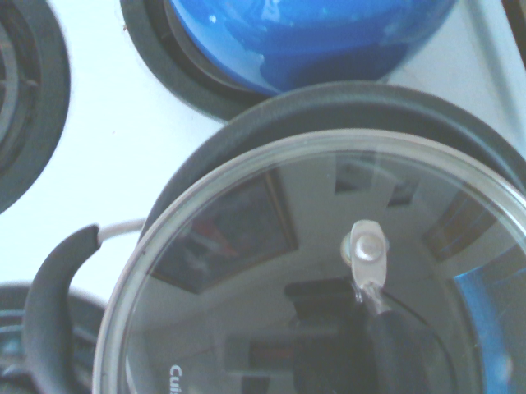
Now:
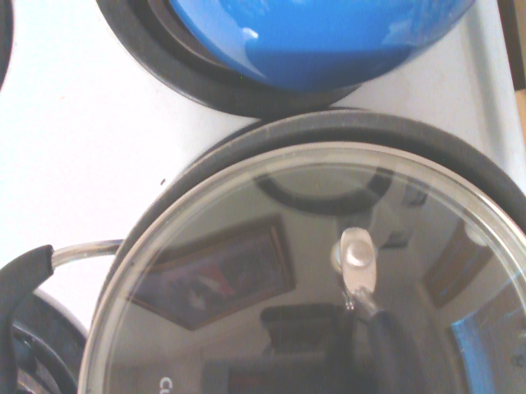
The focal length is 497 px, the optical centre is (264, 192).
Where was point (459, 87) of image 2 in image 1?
[473, 82]
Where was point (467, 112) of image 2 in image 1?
[484, 105]
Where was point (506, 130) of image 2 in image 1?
[525, 117]
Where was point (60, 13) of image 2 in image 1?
[107, 62]
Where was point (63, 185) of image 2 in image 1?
[119, 206]
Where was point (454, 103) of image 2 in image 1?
[470, 98]
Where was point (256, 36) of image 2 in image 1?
[265, 54]
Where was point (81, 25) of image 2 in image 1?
[125, 70]
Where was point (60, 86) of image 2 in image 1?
[111, 123]
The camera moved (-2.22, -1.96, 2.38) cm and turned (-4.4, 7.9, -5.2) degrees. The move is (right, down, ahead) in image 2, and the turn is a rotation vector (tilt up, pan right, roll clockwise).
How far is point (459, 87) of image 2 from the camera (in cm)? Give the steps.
In image 1: (473, 82)
Lens distortion: small
With the camera's turn undone = (473, 82) rotated by (4.4, -7.9, 5.2) degrees = (410, 63)
Disparity in x = 410 - 459 = -49 px
Pixels from centre = 410 - 264 = 146 px
Depth = (focal length * move right - pixels from centre * move ahead) / disparity = (497 * (-2.22) - 146 * 2.38) / (-49) = (-1103.34 - 347.48) / (-49) = -1450.82 / (-49) = 29.6 cm
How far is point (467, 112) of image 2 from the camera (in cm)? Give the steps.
In image 1: (484, 105)
Lens distortion: small
With the camera's turn undone = (484, 105) rotated by (4.4, -7.9, 5.2) degrees = (417, 87)
Disparity in x = 417 - 467 = -50 px
Pixels from centre = 417 - 264 = 153 px
Depth = (focal length * move right - pixels from centre * move ahead) / disparity = (497 * (-2.22) - 153 * 2.38) / (-50) = (-1103.34 - 364.14) / (-50) = -1467.48 / (-50) = 29.3 cm
